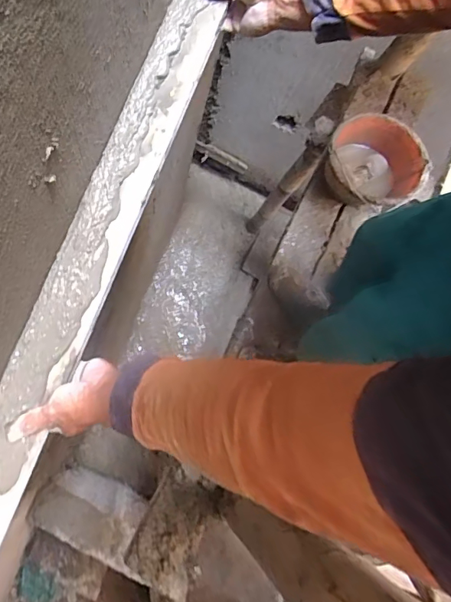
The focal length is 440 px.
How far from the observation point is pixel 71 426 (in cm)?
54.2

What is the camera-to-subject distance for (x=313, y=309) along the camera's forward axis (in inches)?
48.63

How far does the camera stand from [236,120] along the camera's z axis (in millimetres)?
2504

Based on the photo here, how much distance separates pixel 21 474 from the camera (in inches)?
22.09

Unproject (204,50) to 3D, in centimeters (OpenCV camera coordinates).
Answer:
(-2.4, -34.2, 54.9)

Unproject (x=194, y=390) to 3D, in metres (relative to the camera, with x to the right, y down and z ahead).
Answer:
(-0.034, 0.070, 0.433)

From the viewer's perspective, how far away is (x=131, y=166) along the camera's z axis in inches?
21.34

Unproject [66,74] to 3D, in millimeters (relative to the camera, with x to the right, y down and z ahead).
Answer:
(-133, -191, 324)

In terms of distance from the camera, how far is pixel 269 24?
0.520m

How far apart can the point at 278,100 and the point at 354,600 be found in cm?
207.1

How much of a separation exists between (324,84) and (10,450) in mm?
1877

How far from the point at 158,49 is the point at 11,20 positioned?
1.188ft

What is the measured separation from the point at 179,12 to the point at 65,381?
51.0cm

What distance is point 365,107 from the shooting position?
1.382 meters

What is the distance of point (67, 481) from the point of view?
222.0 centimetres

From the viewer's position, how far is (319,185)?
1.317m
